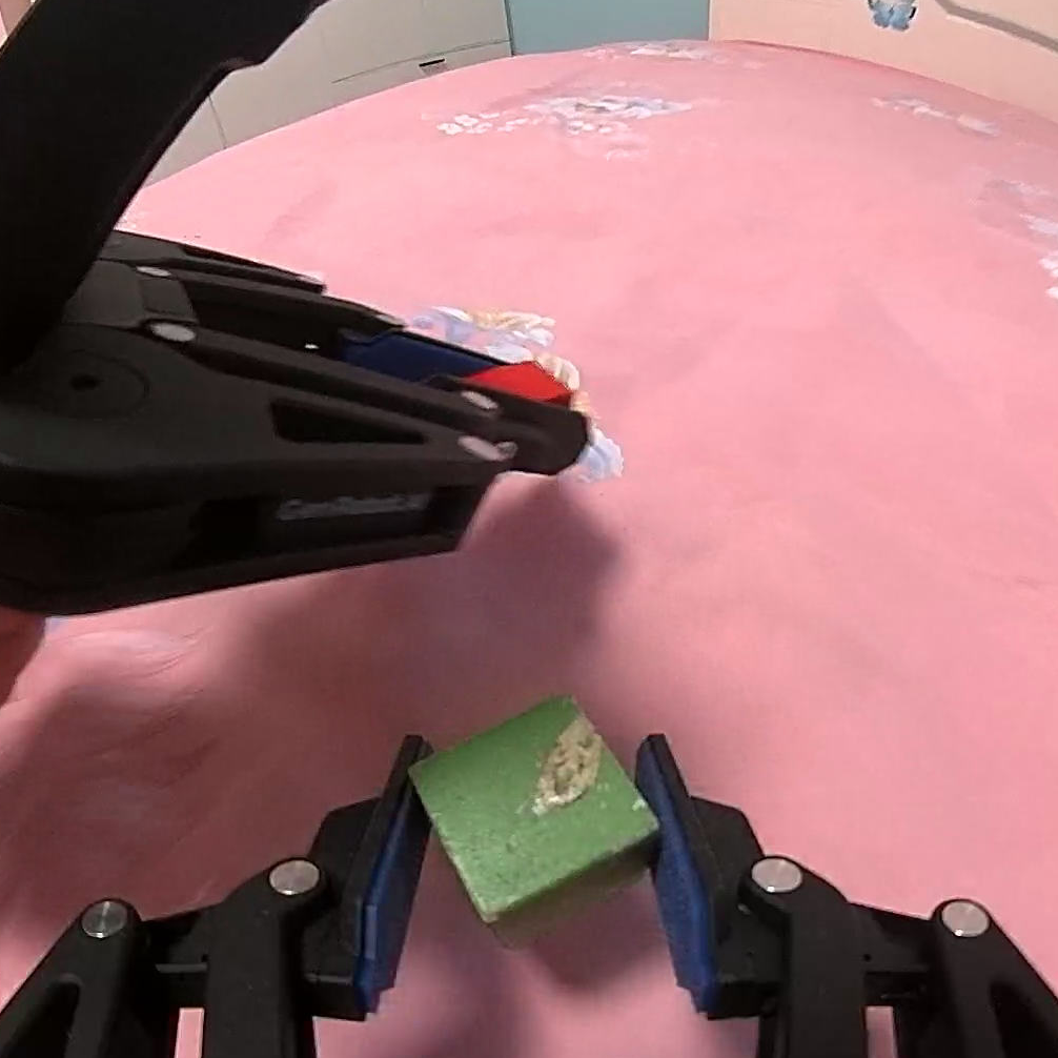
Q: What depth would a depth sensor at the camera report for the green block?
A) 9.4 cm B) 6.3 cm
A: A)
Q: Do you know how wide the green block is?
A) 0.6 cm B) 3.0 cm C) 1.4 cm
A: B)
